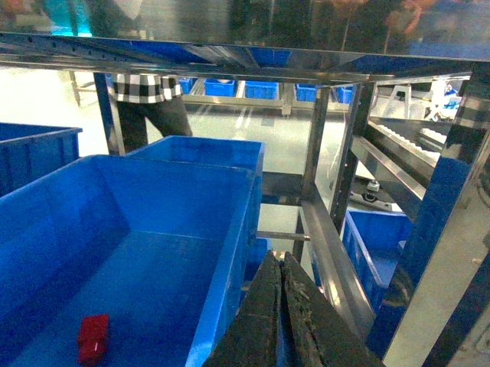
### is the red block more right than the gripper fingers
[A] Yes
[B] No
B

### Vertical offset of the red block w.r.t. gripper axis, end-effector frame.
[A] down: 26.8 cm
[B] up: 26.8 cm
A

### What forward advance puts the fingertips level with the red block?
[A] 43.1 cm
[B] 9.0 cm
[C] 25.5 cm
[D] 15.1 cm
D

